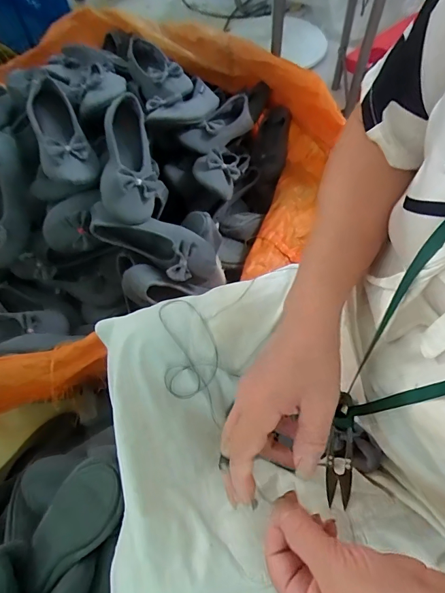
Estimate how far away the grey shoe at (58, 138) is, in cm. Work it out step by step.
Edges: (34, 81), (88, 186)
Physical size across the view ≈ 22.1 cm
Size in pixels = √((88 - 34)² + (186 - 81)²) = 118 px
Focal length ≈ 390 px
Distance from the camera = focal length × physical size / size in pixels = 390 × 22.1 / 118 = 73.0 cm
